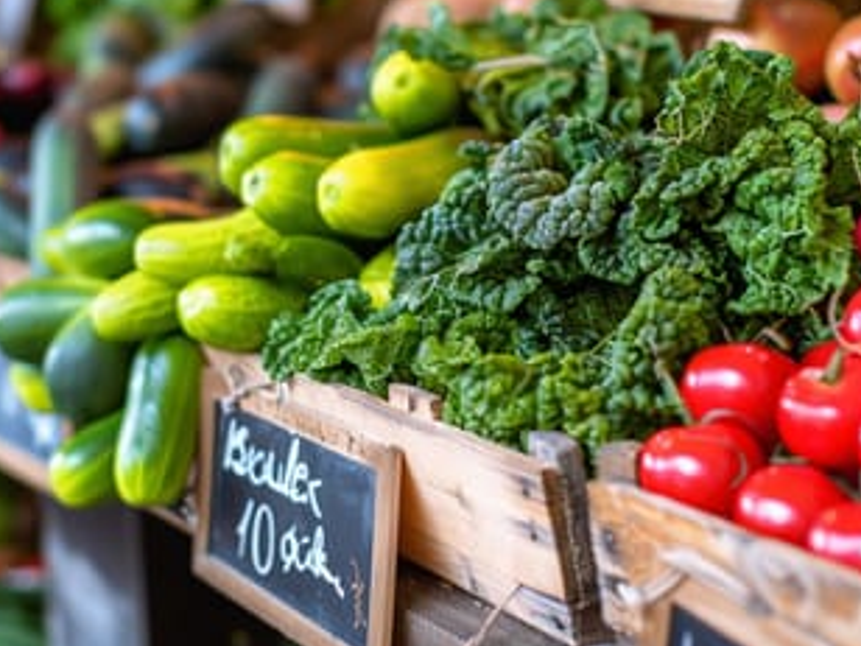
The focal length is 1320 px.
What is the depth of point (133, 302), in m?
1.353
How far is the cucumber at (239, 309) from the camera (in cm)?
126.8
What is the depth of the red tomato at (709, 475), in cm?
86.2
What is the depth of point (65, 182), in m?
1.773
